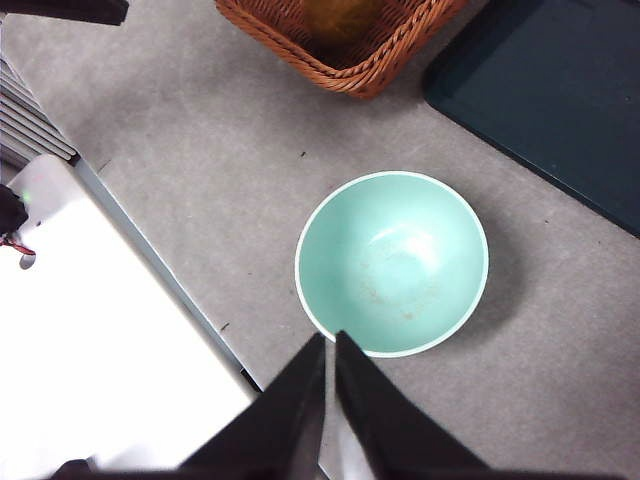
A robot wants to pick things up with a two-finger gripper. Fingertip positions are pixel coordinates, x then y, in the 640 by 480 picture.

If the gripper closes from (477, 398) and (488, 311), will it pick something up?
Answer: No

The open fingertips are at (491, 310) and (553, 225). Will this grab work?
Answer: No

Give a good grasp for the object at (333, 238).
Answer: [[405, 261], [487, 218]]

